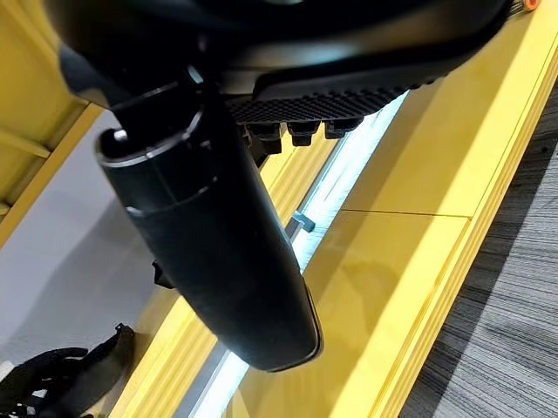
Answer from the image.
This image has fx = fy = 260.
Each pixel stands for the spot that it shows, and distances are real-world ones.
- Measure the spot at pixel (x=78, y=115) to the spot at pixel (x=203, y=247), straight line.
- 62.8 centimetres
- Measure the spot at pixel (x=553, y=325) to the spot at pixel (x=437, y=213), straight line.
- 31.5 centimetres
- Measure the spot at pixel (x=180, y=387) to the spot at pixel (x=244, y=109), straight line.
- 32.5 centimetres
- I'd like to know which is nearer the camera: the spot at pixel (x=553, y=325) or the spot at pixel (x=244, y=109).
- the spot at pixel (x=244, y=109)
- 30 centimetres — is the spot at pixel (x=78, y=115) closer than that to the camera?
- no
